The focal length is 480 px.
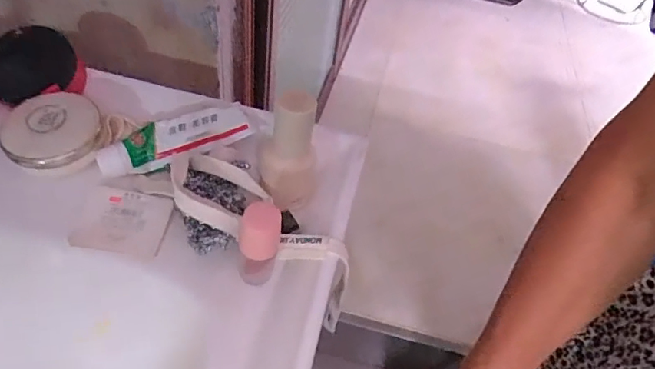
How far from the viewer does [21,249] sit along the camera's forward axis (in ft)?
1.108

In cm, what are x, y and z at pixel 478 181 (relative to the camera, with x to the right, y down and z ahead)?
(46.2, -1.0, 149.3)

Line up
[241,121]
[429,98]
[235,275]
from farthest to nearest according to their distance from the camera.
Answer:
[429,98], [241,121], [235,275]

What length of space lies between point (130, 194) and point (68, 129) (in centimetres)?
6.9

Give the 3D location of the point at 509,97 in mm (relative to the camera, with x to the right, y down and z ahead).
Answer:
(665, -318, 1787)

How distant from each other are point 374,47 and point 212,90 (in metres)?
1.417

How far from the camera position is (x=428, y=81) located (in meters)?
1.804

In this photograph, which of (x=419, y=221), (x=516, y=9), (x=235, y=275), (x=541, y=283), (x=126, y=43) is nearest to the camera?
(x=235, y=275)

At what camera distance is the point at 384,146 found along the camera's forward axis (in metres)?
1.532

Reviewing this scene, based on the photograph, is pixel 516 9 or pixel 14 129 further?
pixel 516 9

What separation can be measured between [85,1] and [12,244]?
0.827ft

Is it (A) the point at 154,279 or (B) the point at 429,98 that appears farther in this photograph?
(B) the point at 429,98

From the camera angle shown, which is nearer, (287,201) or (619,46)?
(287,201)

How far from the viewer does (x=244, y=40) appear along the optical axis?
53.5 cm

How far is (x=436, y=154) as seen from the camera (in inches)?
61.18

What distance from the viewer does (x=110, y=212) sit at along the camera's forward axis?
0.343 m

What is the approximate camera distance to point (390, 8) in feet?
6.600

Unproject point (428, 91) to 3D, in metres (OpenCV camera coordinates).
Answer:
(0.367, -0.336, 1.770)

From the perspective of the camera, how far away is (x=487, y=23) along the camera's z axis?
2.009m

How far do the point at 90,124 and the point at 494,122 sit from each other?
1562 millimetres

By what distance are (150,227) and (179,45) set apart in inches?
8.87

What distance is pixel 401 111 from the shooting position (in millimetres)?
1675
